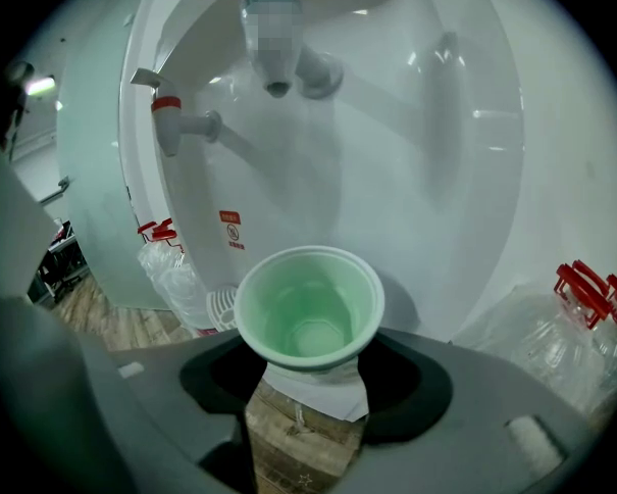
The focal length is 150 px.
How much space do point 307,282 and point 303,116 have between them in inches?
4.13

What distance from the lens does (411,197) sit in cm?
7.2

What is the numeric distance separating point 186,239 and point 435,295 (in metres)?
0.28

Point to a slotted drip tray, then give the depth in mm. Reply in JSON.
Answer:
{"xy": [220, 305], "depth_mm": 185}

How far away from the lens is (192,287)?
0.32 m

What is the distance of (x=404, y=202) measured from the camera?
2.97 inches

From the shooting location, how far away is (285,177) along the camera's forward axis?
0.10 meters

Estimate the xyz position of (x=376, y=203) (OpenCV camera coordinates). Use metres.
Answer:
(0.040, -0.025, 0.084)

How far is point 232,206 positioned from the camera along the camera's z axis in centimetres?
14.3

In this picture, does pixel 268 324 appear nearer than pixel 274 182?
Yes

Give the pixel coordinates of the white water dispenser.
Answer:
(393, 173)

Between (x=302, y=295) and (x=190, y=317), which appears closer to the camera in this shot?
(x=302, y=295)

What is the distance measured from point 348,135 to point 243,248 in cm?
14.6

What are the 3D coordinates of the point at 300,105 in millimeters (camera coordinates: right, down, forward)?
(-6, -89, 77)

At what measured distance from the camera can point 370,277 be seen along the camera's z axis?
74 millimetres

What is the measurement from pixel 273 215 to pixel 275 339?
3.66 inches

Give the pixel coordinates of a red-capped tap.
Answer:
(174,122)

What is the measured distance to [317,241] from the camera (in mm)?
116

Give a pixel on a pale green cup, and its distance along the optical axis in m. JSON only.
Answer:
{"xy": [309, 307], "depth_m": 0.100}

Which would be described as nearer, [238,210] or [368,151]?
[368,151]

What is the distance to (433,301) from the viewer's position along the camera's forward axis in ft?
0.29
